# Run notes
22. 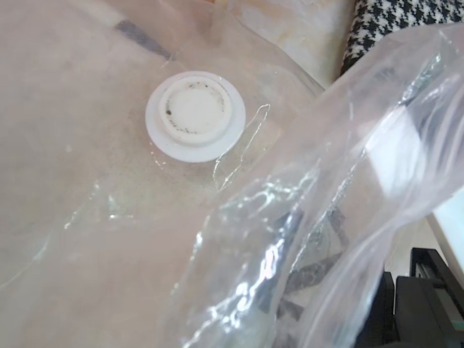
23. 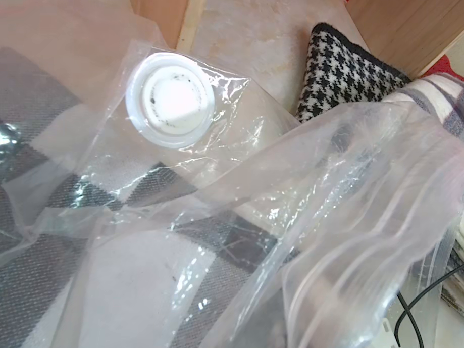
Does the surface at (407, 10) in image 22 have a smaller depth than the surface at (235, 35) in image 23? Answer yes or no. Yes.
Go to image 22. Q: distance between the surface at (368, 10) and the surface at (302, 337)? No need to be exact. 372 millimetres.
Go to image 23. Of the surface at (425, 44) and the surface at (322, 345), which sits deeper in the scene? The surface at (425, 44).
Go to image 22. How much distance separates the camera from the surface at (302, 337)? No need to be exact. 84 millimetres.
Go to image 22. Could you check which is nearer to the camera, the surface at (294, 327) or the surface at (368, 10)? The surface at (294, 327).
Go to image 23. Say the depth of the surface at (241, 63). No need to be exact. 434 millimetres.
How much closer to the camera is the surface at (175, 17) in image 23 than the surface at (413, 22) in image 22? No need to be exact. 71 millimetres.
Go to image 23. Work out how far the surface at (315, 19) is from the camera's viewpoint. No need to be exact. 540 millimetres.
